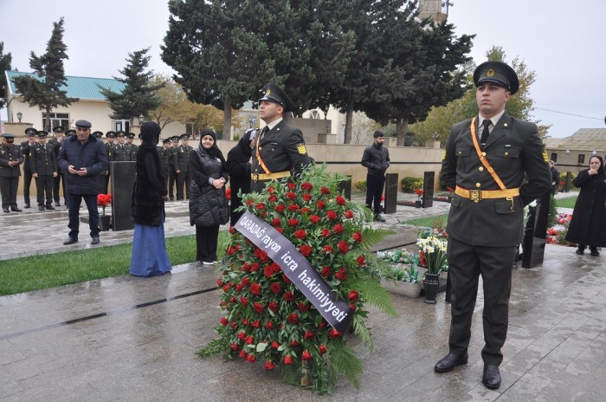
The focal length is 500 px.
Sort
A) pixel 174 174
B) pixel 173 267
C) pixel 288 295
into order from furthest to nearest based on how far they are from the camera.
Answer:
pixel 174 174 > pixel 173 267 > pixel 288 295

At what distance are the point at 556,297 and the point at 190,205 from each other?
16.6ft

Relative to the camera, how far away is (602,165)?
8.63 metres

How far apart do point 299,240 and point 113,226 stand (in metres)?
7.17

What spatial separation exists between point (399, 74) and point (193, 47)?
952cm

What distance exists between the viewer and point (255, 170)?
5332 mm

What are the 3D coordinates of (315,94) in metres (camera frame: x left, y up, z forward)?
(-0.56, 4.81, 22.25)

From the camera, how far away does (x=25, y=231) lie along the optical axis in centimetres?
984

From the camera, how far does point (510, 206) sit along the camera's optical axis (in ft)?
12.2

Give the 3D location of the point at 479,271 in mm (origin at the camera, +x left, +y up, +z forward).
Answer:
(-1414, -566, 3975)

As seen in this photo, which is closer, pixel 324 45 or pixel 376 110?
pixel 324 45

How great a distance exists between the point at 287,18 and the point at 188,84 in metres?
5.06

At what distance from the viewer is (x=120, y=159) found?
15.2 m

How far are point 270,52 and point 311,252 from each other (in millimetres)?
17958

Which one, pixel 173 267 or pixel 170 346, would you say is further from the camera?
pixel 173 267

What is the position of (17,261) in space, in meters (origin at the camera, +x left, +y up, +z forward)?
(4.20, -0.89, 7.30)

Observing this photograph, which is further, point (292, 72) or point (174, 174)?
point (292, 72)

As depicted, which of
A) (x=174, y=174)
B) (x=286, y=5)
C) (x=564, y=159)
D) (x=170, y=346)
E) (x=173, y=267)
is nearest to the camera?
(x=170, y=346)

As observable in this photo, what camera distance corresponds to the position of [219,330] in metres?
4.04

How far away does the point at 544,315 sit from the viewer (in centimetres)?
545

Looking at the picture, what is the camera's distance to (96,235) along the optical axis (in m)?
8.70

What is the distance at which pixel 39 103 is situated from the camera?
98.5 feet

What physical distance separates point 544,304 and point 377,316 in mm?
2193
